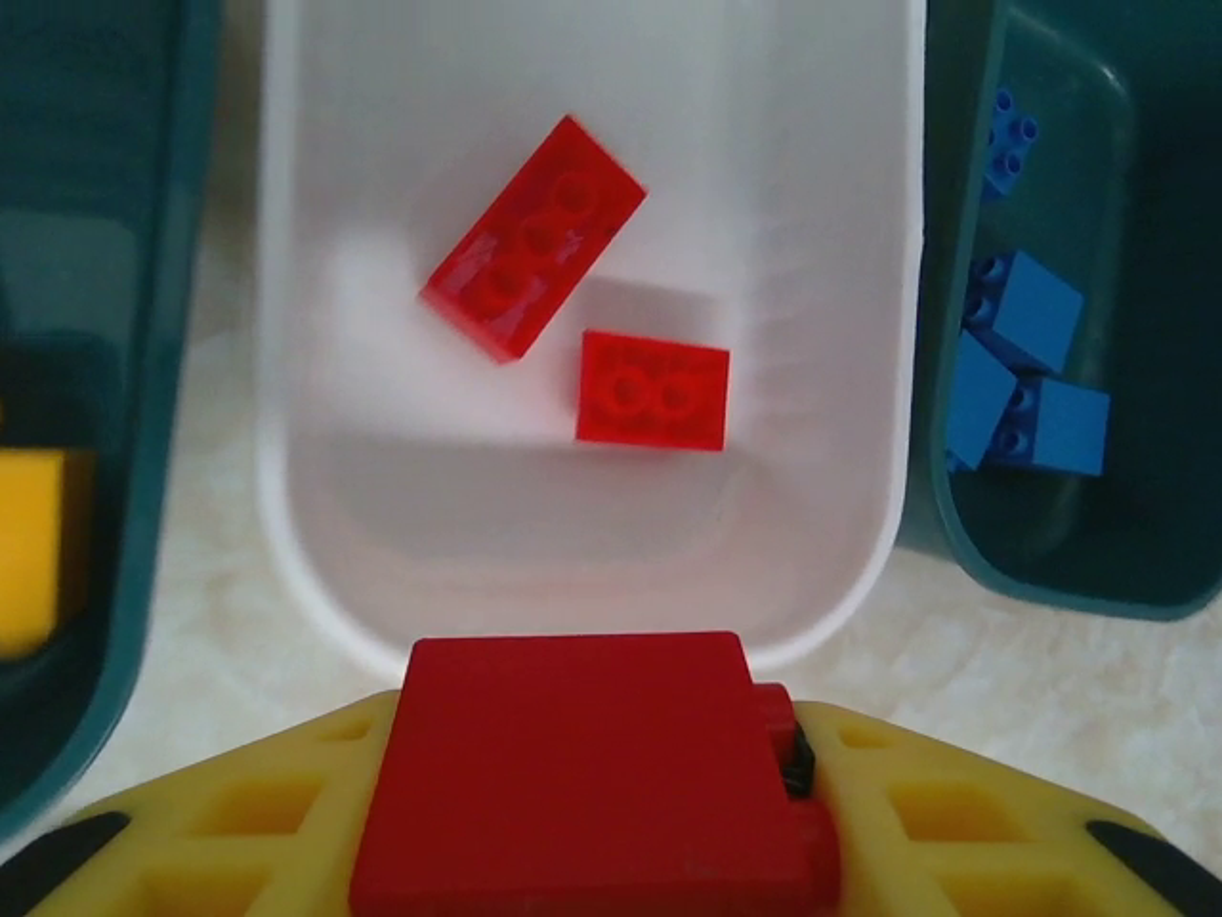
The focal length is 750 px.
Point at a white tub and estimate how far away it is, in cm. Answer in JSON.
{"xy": [434, 505], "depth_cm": 22.0}
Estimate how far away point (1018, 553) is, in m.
0.309
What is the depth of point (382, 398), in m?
0.212
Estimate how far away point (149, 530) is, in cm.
13.7
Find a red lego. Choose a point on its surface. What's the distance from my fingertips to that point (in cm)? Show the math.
Where the fingertips would meet: at (604, 739), depth ≈ 9.4 cm
Red lego: at (524, 256), depth ≈ 20.4 cm
Ahead = object depth - fingertip depth = 20.4 - 9.4 = 11.0 cm
Right of the fingertips ≈ -2.1 cm
Down from the fingertips ≈ -9.1 cm
Distance = √(ahead² + right² + down²) = √(11.0² + (-2.1)² + (-9.1)²) = 14.4 cm
